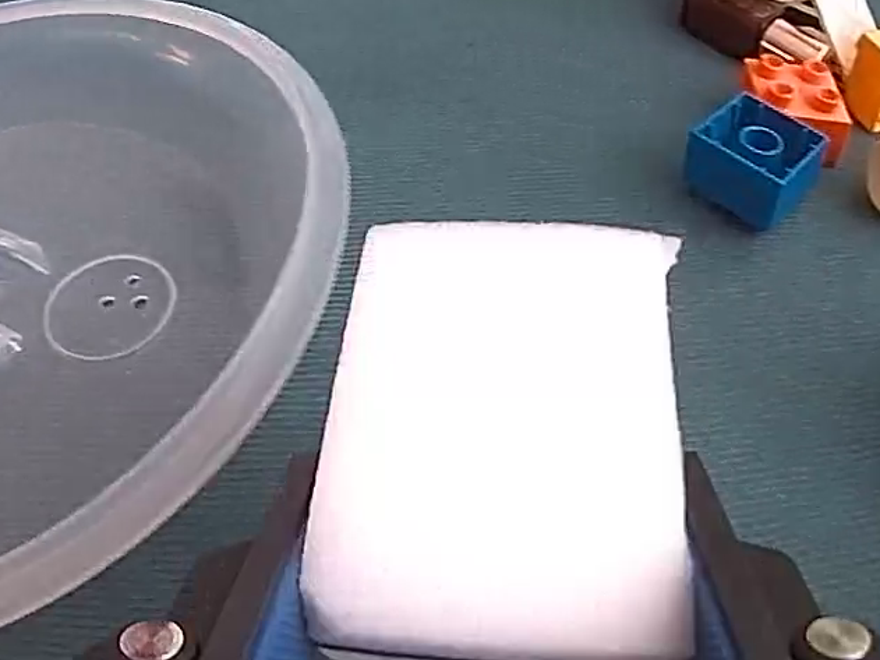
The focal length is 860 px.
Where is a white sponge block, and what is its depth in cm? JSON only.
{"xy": [509, 380], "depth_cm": 10.7}
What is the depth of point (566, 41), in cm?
31.1
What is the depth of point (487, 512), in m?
0.10
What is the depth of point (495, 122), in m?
0.27
